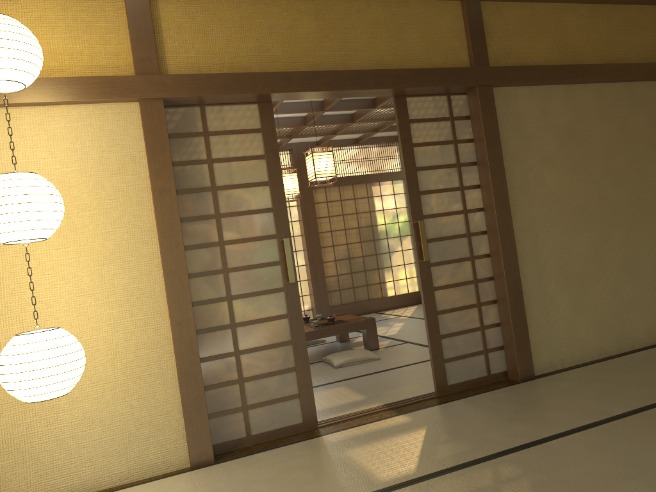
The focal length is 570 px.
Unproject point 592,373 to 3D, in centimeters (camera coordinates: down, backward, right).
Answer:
(93, -414, 193)

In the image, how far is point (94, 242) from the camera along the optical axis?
331 centimetres

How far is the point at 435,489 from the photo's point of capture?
2624 millimetres

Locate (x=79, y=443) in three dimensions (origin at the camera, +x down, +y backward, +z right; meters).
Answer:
(1.12, -3.23, -1.41)

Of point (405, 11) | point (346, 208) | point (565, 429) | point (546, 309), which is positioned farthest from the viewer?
point (346, 208)

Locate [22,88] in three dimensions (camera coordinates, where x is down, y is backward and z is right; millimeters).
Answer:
(-752, -2705, -1454)

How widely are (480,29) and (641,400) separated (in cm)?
281

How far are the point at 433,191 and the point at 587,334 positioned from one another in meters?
1.72

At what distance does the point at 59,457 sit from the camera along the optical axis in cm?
319

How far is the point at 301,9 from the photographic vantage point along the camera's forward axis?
384 centimetres

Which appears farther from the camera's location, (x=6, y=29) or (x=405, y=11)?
(x=405, y=11)

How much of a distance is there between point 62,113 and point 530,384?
358 centimetres

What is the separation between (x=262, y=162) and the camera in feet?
12.6

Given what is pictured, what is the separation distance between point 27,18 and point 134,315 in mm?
1816

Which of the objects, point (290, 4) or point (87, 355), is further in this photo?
point (290, 4)

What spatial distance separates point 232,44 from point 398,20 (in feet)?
4.08

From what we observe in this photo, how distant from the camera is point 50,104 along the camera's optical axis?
3.26m

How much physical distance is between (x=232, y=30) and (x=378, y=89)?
41.2 inches

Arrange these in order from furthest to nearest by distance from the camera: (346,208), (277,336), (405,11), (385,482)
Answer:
(346,208) > (405,11) > (277,336) > (385,482)

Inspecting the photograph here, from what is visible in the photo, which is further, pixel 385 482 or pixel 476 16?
pixel 476 16

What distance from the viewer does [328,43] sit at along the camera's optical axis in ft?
12.8

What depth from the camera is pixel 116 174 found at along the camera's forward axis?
11.1 ft

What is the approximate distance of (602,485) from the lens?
244 centimetres
